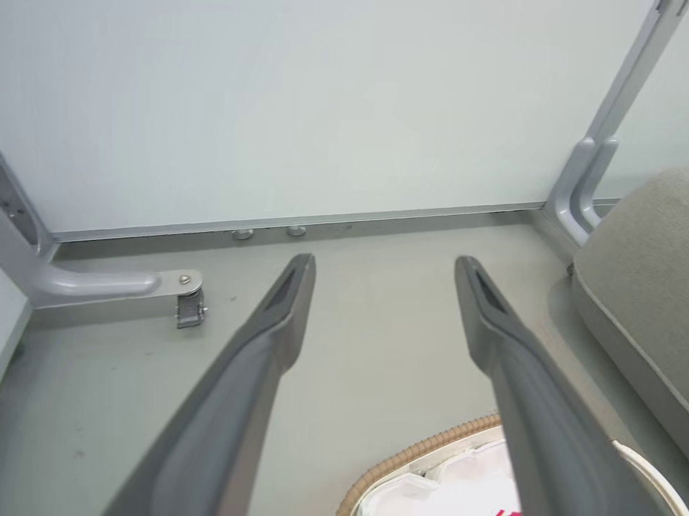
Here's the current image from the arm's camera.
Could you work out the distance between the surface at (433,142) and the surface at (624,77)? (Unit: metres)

0.359 metres

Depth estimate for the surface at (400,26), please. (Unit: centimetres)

42.7 centimetres

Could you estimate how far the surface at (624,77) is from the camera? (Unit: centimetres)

54.8 centimetres

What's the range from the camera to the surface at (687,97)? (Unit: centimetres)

59.8 centimetres

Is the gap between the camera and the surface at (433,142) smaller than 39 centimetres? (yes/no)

No

